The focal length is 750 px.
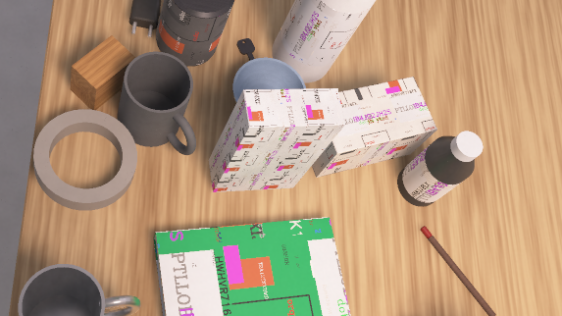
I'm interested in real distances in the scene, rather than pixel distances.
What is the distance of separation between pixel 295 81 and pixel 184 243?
242mm

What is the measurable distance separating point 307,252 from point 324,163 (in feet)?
0.339

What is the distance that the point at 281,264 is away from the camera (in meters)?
0.789

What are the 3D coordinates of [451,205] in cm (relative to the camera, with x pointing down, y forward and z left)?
(5.7, 90.2, -20.3)

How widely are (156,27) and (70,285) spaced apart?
0.336 m

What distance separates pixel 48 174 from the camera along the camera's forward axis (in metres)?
0.753

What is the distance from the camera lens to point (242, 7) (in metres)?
0.931

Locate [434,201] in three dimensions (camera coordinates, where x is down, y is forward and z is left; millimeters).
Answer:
(51, 881, -178)

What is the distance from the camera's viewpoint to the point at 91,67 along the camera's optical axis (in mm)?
781

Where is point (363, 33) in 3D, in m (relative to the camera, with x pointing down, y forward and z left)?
(-0.159, 0.967, -0.105)

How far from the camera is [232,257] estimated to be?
77.7cm

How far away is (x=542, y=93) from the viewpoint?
1.010 meters

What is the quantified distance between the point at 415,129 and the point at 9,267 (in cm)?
109.3

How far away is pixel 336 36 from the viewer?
0.821 meters

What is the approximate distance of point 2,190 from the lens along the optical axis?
165.8 cm

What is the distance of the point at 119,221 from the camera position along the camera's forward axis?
0.779m
